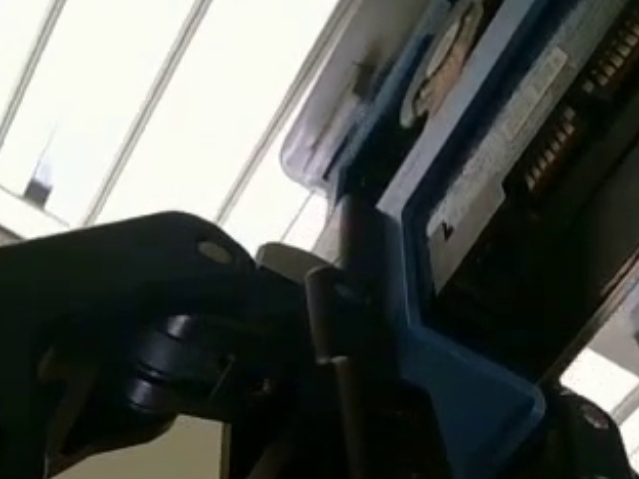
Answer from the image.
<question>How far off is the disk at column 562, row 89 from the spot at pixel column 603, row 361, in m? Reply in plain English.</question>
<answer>Going straight from the spot at pixel column 603, row 361 to the disk at column 562, row 89 covers 0.215 m.</answer>
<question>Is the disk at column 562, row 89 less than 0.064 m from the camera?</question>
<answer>No.</answer>
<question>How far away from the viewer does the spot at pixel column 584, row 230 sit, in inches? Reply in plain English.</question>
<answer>Measured from the camera, the spot at pixel column 584, row 230 is 4.7 in away.</answer>
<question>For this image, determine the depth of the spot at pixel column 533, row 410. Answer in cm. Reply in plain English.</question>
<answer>In camera coordinates, the spot at pixel column 533, row 410 has a depth of 12.0 cm.</answer>
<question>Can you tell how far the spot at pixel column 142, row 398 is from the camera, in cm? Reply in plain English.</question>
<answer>From where the picture was taken, the spot at pixel column 142, row 398 is about 10.1 cm away.</answer>
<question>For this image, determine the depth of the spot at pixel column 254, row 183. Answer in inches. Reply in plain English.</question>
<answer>The spot at pixel column 254, row 183 is at a depth of 11.8 in.</answer>
